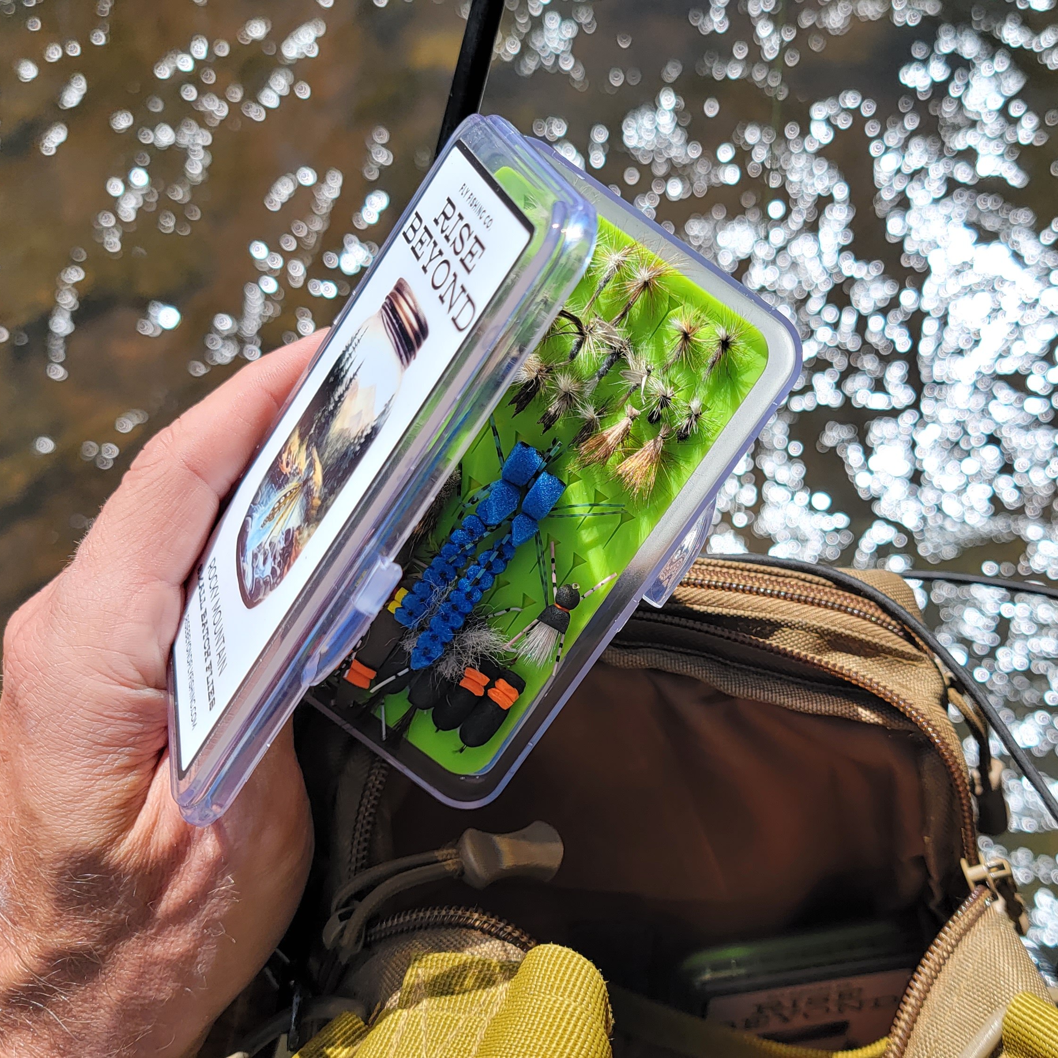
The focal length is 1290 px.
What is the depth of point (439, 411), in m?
0.193
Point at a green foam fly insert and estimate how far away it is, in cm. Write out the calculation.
Pixel: (592, 482)
Edges: (438, 760), (686, 279)
Apparent size = √((686 - 438)² + (760 - 279)²) = 541 px
Physical size ≈ 9.6 cm
Depth = focal length × physical size / apparent size = 1290 × 9.6 / 541 = 22.9 cm
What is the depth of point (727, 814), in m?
0.291
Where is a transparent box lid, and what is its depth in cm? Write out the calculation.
Pixel: (366, 448)
Edges: (175, 792), (535, 155)
Apparent size = √((535 - 175)² + (792 - 155)²) = 732 px
Physical size ≈ 11.8 cm
Depth = focal length × physical size / apparent size = 1290 × 11.8 / 732 = 20.8 cm
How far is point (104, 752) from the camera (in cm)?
24.8
